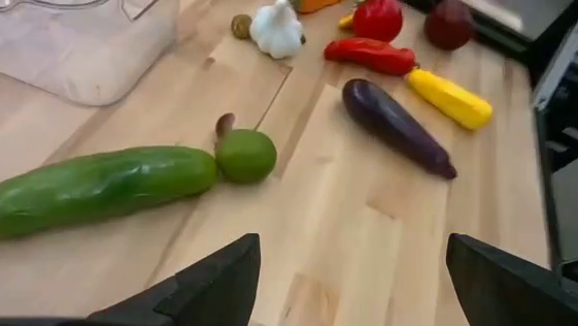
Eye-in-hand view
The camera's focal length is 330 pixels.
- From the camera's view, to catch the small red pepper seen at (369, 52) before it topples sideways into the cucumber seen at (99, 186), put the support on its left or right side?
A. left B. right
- A.
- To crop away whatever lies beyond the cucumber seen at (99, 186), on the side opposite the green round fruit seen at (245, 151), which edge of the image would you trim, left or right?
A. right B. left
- B.
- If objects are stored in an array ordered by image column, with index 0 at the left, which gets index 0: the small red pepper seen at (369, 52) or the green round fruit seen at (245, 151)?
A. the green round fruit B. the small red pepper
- A.
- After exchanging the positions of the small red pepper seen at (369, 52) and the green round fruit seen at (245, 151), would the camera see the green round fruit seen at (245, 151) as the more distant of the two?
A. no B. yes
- B.
